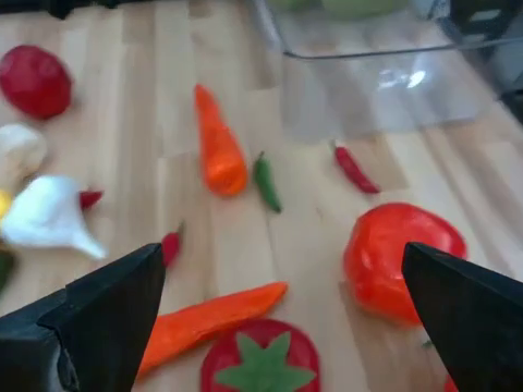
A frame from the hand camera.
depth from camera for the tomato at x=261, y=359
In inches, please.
6.9 in, roughly.
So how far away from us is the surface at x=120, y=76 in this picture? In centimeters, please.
It's 39.8 cm away.
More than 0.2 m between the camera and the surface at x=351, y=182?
yes
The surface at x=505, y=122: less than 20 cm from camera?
no
